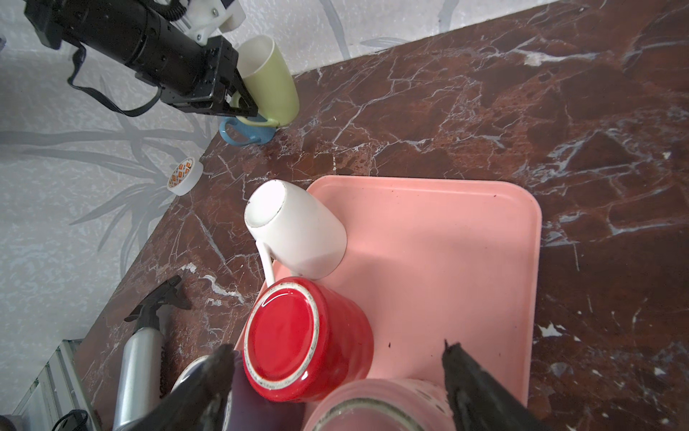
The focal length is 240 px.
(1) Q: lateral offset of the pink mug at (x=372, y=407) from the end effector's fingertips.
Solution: 1.8 cm to the right
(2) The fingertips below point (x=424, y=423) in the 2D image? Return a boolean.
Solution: false
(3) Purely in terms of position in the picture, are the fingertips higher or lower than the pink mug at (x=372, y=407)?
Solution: higher
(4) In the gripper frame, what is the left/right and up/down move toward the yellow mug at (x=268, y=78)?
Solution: 8.9 cm to the left, 9.7 cm up
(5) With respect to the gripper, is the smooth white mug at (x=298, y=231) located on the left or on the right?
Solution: left
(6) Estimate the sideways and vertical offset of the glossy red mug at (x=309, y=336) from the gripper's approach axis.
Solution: 1.6 cm to the left, 6.0 cm down
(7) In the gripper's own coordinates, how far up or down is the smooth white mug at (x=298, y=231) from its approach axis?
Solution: 2.9 cm down
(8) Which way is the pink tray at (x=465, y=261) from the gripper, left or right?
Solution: right
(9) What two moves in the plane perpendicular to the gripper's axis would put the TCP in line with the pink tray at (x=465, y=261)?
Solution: 12.3 cm to the right, 4.8 cm down
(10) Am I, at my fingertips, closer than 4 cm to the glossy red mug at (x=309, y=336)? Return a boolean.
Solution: false
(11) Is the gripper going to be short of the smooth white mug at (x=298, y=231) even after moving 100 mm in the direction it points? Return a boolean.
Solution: true
